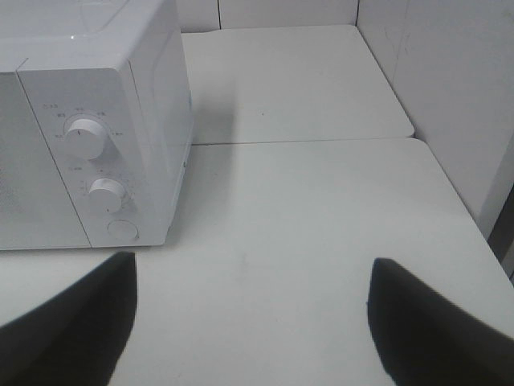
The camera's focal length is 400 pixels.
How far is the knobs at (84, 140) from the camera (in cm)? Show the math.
Real span ≈ 4.0 cm
Edge pixels: (78, 156), (93, 120)
Span in pixels = √((93 − 78)² + (156 − 120)²) = 39 px
Distance from the camera = focal length × real span / span in pixels = 400 × 4.0 / 39 = 41.0 cm
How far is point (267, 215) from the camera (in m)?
0.561
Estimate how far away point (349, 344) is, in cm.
41.0
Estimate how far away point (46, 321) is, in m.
0.074
